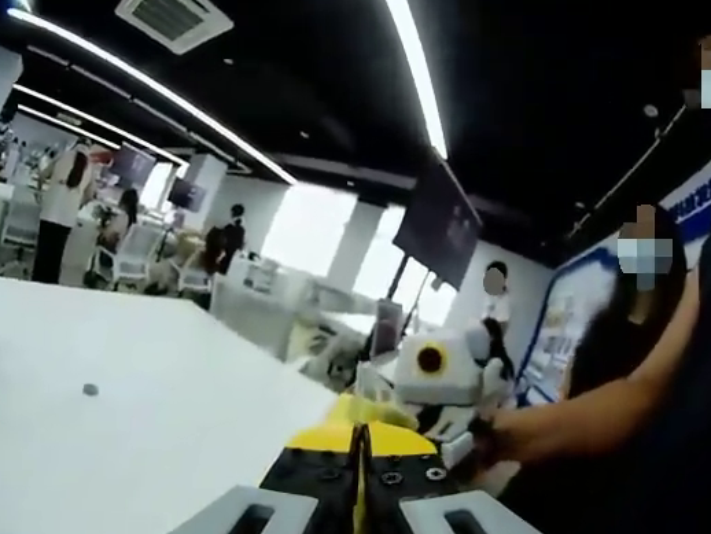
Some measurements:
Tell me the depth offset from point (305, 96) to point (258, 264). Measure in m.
1.43 m.
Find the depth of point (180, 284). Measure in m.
2.54 m.
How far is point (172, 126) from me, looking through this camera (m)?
4.29 m.
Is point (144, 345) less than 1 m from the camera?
Yes.
